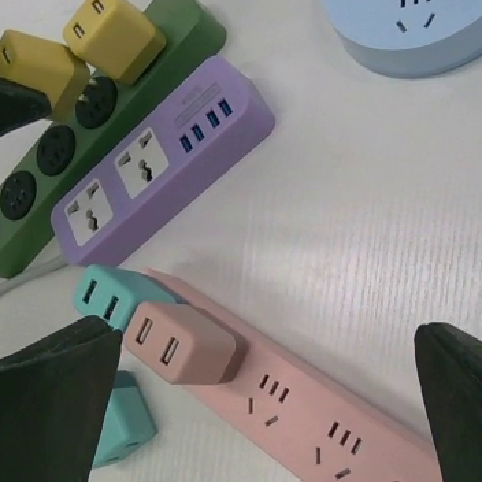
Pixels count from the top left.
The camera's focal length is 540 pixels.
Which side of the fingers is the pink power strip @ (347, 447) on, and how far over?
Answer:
0.03 metres to the right
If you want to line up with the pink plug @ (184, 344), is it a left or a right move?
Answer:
left
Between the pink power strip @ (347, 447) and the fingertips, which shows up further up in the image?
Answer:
the fingertips
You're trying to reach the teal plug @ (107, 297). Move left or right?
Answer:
left
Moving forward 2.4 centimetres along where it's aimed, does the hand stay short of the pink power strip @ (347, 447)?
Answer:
no
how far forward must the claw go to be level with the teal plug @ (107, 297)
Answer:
roughly 0.07 metres
